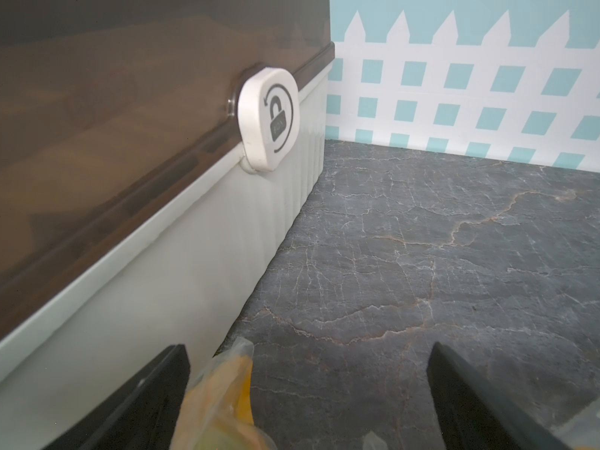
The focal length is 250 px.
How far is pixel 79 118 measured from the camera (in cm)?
6.7

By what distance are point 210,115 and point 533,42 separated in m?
0.41

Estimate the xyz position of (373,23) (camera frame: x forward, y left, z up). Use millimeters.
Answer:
(330, -99, 255)

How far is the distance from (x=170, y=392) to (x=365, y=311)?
0.16 meters

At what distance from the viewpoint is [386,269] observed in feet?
0.77

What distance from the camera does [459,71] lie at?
0.33 m

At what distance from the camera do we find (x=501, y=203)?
0.950ft

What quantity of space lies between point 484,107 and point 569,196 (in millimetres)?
150

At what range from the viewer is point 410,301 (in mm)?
213

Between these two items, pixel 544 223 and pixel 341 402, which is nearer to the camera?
pixel 341 402

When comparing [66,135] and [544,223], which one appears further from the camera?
[544,223]

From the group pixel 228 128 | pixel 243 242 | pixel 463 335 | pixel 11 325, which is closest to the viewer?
pixel 11 325

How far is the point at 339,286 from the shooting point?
225mm

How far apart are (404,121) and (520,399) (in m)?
0.35

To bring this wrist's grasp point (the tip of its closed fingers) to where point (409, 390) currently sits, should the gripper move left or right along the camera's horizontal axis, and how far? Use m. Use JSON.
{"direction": "right", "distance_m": 0.071}

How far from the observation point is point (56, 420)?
76 millimetres

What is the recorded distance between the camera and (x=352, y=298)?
217 millimetres

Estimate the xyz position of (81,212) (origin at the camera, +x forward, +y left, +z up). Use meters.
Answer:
(0.070, 0.060, 0.003)

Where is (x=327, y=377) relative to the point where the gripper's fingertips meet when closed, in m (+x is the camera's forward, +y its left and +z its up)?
(0.081, -0.017, -0.051)

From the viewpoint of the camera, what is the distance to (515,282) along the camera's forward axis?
0.721 feet

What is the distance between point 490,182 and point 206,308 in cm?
35.8

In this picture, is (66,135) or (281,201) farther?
(281,201)

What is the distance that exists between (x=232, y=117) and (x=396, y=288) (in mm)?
185

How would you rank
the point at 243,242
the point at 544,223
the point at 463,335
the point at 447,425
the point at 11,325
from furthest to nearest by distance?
the point at 544,223 > the point at 463,335 > the point at 243,242 > the point at 447,425 > the point at 11,325

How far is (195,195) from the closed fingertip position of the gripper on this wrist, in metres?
0.08

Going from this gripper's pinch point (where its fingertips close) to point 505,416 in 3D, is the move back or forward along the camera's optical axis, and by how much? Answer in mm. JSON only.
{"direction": "back", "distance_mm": 33}

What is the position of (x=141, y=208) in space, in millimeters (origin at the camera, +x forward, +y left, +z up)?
(86, 53, 5)
